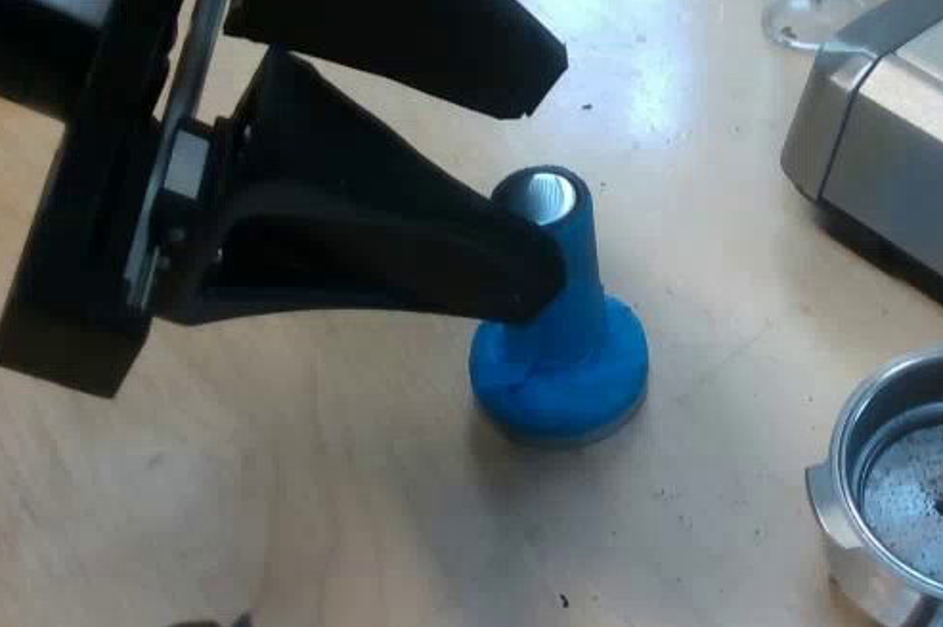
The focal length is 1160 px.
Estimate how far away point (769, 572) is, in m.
0.295
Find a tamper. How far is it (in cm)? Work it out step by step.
Pixel: (557, 356)
Edges: (558, 167), (558, 442)
Apparent span = 442 - 167 = 275 px
True span: about 7.5 cm
Distance from the camera = focal length * true span / apparent span = 1160 * 7.5 / 275 = 31.6 cm
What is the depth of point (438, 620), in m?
0.292
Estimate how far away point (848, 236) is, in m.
0.364
